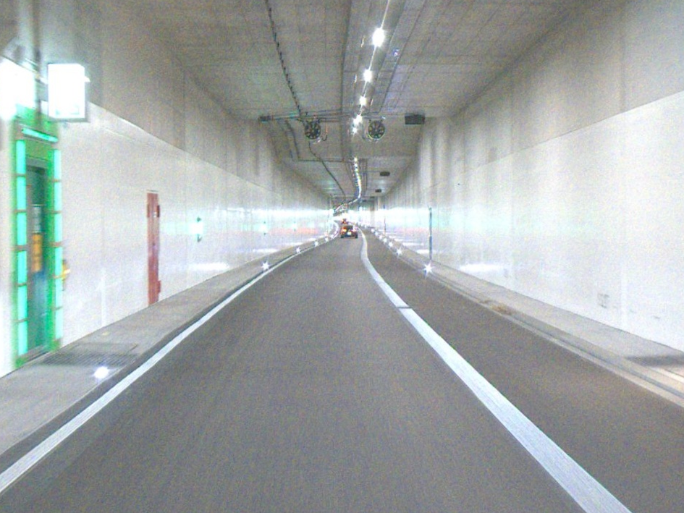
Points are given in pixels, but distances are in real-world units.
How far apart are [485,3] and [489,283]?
11858 millimetres

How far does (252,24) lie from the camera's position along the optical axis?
20851 mm

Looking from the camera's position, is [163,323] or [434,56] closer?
[163,323]

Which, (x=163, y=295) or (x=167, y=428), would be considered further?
(x=163, y=295)

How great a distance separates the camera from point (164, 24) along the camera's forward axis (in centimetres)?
2072

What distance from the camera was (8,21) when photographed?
1089 cm

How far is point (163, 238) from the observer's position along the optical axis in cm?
2308

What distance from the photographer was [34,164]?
12.7 metres

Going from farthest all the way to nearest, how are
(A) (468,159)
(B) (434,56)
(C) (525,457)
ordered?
(A) (468,159)
(B) (434,56)
(C) (525,457)

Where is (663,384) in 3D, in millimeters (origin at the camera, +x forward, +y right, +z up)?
(11711, 3206, -1215)

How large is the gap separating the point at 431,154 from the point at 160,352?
124ft

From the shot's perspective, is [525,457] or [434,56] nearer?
[525,457]

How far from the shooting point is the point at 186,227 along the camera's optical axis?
26.6 meters

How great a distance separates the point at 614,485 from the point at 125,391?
528 centimetres

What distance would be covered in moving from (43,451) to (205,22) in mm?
13674

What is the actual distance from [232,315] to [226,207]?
16753 millimetres

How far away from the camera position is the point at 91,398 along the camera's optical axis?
34.6 ft

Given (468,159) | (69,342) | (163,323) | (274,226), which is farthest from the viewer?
(274,226)

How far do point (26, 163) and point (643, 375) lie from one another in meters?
6.83

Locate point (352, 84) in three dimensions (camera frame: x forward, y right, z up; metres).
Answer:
(28.72, 0.26, 4.05)

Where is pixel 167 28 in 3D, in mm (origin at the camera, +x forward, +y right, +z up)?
(21013, -3156, 3932)

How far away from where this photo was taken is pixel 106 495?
671 cm

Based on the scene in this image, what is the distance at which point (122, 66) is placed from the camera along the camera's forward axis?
18259 millimetres
